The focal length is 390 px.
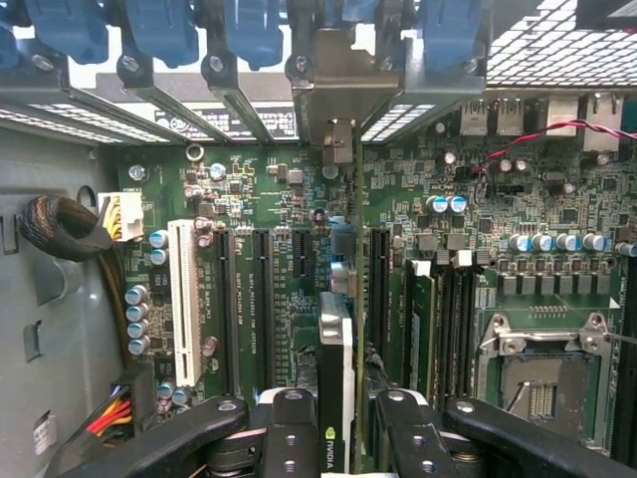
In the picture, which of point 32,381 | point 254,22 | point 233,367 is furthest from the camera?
point 233,367

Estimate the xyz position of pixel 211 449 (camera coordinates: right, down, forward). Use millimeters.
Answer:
(-24, 46, 86)

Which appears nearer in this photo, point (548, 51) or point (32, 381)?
point (548, 51)

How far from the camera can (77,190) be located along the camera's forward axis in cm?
17.9

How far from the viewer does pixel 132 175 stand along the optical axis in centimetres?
20.2

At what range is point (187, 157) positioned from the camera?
0.20m

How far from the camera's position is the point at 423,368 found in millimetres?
193

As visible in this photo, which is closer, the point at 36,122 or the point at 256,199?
the point at 36,122

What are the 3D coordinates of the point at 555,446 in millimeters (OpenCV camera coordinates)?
(47, 40, 76)

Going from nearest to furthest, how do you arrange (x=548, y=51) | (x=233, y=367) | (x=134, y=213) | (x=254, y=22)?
1. (x=254, y=22)
2. (x=548, y=51)
3. (x=134, y=213)
4. (x=233, y=367)

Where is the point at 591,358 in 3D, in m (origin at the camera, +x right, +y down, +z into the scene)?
(0.154, 0.064, 0.217)

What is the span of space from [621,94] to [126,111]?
204 mm

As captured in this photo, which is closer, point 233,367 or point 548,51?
point 548,51

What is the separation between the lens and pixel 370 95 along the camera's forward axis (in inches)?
4.04

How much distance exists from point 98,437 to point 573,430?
25.2 centimetres

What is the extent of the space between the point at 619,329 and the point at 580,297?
31 millimetres

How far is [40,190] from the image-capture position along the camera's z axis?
15.5cm

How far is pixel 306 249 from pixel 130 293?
9.4cm

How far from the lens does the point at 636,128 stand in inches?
7.97

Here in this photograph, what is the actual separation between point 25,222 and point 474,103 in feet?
0.64

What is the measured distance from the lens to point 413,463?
0.238 feet

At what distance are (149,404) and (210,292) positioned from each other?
0.07 metres

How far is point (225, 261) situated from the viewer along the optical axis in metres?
0.20
